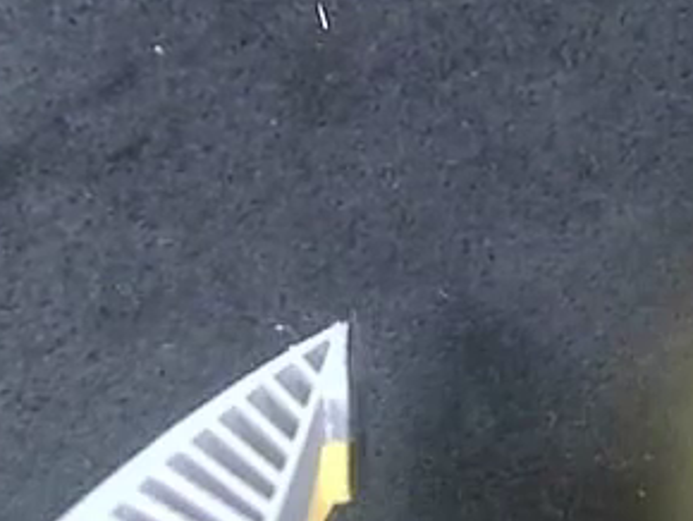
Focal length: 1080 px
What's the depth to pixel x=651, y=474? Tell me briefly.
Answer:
The camera's distance to pixel x=651, y=474 comes out to 15.0 cm.
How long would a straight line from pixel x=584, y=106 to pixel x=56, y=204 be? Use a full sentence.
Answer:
The vector from pixel x=584, y=106 to pixel x=56, y=204 has a length of 7.1 cm.
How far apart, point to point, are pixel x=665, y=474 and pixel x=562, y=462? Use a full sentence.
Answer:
The real-world distance between pixel x=665, y=474 and pixel x=562, y=462 is approximately 1.5 cm.
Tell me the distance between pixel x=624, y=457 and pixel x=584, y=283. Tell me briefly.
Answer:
The distance separating pixel x=624, y=457 and pixel x=584, y=283 is roughly 2.5 cm.
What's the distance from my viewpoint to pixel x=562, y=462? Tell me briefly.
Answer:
In camera coordinates, pixel x=562, y=462 has a depth of 15.1 cm.
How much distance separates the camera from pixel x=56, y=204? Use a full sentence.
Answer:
From where the picture was taken, pixel x=56, y=204 is about 14.8 cm away.
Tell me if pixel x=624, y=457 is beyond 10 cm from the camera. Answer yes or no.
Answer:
Yes.
